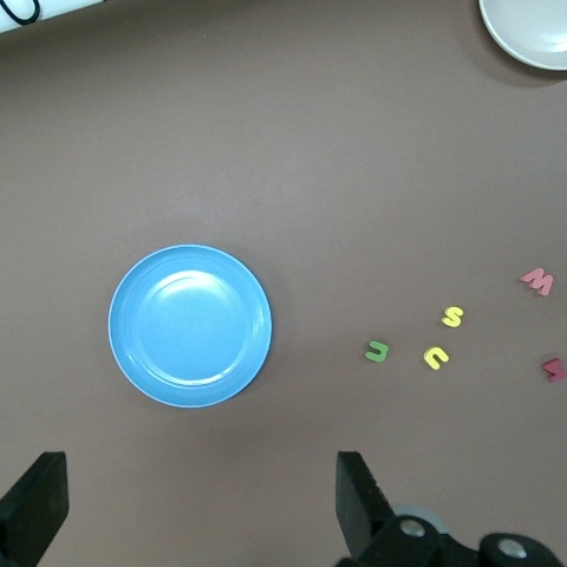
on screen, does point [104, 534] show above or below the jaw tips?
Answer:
below
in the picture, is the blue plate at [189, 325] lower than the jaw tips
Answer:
no
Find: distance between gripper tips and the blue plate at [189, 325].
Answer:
approx. 40.8 cm
